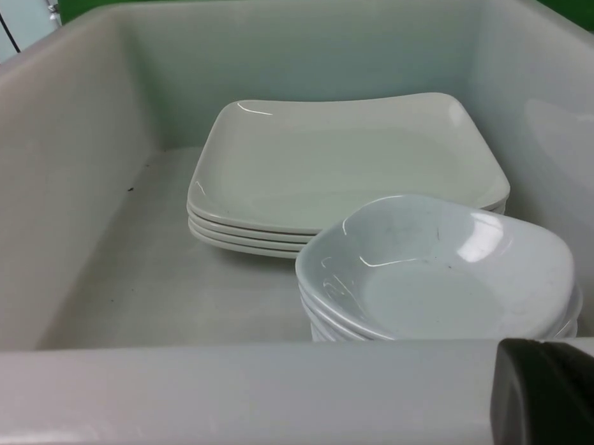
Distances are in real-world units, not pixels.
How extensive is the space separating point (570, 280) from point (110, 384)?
204mm

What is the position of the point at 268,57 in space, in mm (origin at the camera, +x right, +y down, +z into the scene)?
(-28, -163, 570)

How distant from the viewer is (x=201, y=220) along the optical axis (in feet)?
1.312

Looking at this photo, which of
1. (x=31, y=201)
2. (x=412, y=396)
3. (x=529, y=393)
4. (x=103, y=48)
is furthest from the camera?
(x=103, y=48)

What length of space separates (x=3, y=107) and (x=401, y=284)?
25.1 centimetres

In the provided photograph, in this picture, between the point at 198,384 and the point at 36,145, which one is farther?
the point at 36,145

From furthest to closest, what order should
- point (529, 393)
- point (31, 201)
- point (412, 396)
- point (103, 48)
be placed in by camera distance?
point (103, 48)
point (31, 201)
point (412, 396)
point (529, 393)

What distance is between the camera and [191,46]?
0.571 metres

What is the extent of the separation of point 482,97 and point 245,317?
1.097ft

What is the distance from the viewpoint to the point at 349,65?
56.9 cm

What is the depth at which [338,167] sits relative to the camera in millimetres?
484

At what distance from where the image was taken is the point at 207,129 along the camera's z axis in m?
0.607

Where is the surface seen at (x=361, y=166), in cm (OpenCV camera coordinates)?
(5.4, -4.8, 48.4)

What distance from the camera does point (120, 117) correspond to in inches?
20.41

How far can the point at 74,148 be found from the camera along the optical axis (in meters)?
0.427

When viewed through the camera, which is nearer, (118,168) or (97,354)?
(97,354)

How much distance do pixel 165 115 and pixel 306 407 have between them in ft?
1.713

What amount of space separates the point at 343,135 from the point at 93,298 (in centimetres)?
26.2

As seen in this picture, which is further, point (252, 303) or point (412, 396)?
point (252, 303)

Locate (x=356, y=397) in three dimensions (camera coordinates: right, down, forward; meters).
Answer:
(0.013, 0.038, 0.123)

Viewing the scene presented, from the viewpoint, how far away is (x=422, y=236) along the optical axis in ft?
1.058

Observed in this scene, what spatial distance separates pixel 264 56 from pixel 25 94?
10.05 inches

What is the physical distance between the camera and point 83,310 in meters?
0.379
